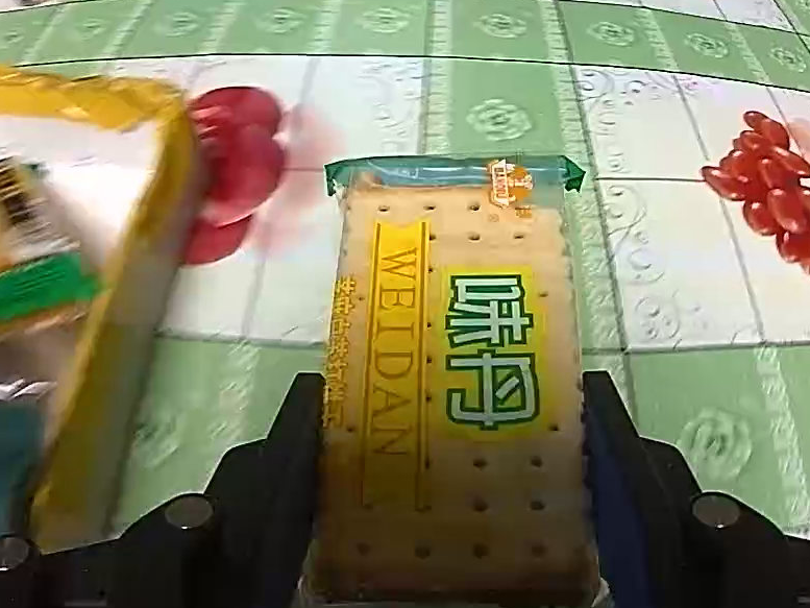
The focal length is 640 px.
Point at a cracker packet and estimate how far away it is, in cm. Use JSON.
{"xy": [456, 458], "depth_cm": 10.2}
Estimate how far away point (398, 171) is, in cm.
14.4
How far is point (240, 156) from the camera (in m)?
0.218
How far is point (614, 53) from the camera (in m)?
0.274
